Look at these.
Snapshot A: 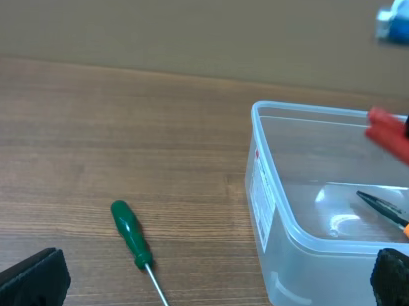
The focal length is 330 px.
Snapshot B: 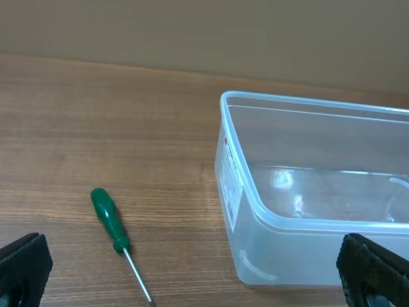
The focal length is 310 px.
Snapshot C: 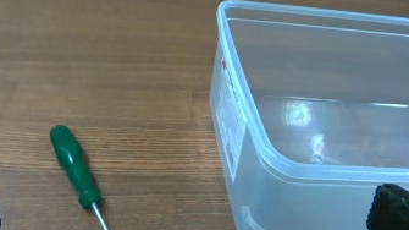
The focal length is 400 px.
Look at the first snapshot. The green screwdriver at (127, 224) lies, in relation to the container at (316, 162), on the left side of it in the image.
